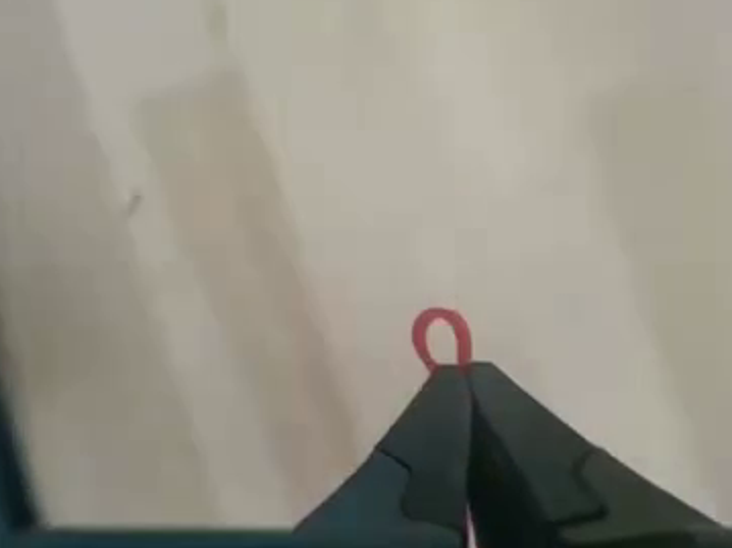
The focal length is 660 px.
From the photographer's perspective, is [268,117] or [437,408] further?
[268,117]

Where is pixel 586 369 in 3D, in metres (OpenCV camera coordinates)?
(0.065, 0.028, 0.193)

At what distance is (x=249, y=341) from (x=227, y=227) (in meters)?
0.033

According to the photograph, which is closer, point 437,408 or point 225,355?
point 437,408

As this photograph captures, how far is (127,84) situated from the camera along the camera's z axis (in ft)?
0.646

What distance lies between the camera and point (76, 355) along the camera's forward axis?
0.623 ft

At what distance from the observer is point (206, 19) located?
19.9cm

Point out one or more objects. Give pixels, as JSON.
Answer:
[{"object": "red rubber band", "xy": [439, 339]}]

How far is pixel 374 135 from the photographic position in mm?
197

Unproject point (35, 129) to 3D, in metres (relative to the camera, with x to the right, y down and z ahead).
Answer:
(-0.095, -0.041, 0.195)

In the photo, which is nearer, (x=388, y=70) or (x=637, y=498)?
(x=637, y=498)

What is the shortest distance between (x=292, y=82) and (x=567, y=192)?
0.287ft

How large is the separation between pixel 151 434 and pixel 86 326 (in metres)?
0.036

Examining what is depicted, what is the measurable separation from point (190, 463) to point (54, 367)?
0.047 meters

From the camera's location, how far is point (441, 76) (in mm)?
199

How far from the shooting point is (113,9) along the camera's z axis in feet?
0.652

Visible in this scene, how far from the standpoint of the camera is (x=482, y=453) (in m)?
0.083

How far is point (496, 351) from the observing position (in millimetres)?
192
